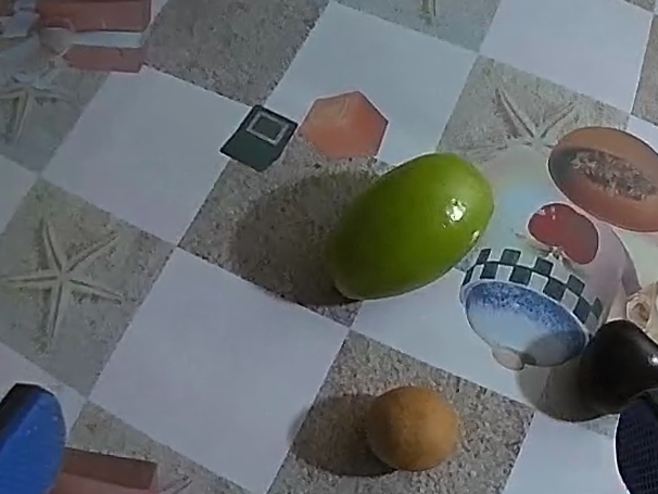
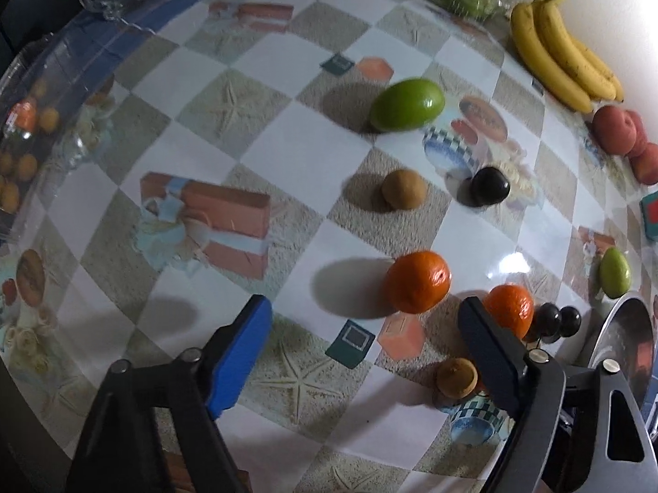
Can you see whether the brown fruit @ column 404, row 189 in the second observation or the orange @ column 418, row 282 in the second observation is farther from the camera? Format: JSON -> {"estimate": "brown fruit"}
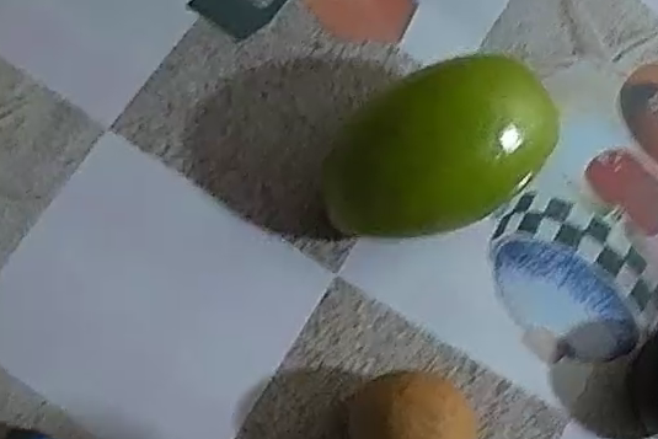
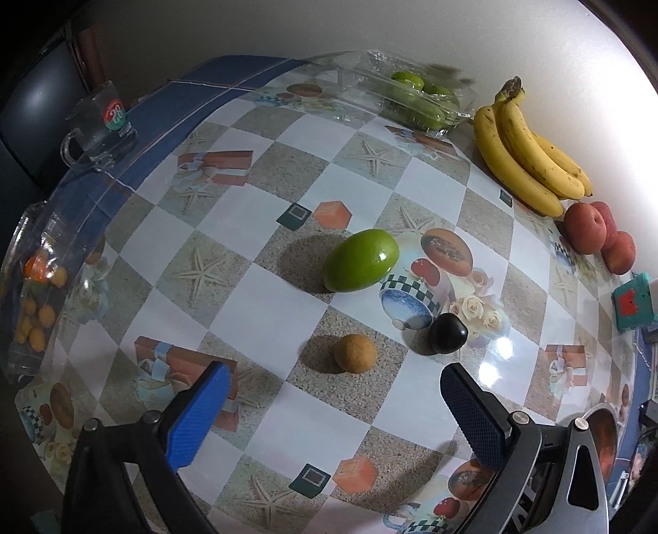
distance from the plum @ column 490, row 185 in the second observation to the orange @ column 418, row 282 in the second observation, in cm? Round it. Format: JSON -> {"estimate_cm": 10}
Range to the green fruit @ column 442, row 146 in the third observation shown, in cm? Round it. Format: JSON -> {"estimate_cm": 16}
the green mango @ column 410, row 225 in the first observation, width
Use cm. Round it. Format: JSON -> {"estimate_cm": 4}
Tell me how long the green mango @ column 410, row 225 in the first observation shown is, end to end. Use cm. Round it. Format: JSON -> {"estimate_cm": 6}
